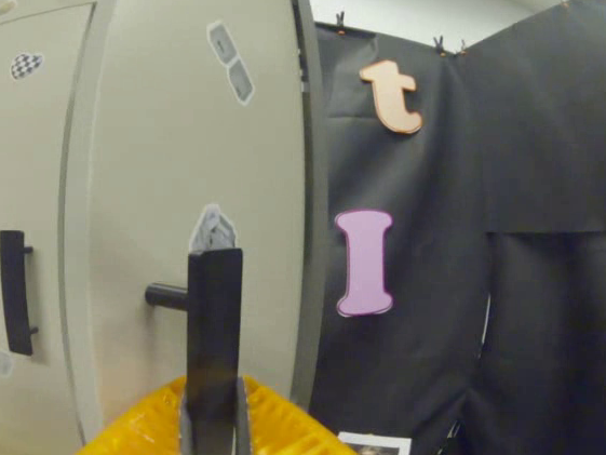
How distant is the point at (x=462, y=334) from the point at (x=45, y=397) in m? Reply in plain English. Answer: 1.075 metres
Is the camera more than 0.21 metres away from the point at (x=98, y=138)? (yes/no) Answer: no
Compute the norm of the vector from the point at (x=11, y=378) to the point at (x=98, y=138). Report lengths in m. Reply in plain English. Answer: I get 0.392 metres.
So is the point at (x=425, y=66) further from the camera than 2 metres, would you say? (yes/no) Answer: no
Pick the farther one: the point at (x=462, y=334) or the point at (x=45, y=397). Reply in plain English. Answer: Probably the point at (x=462, y=334).
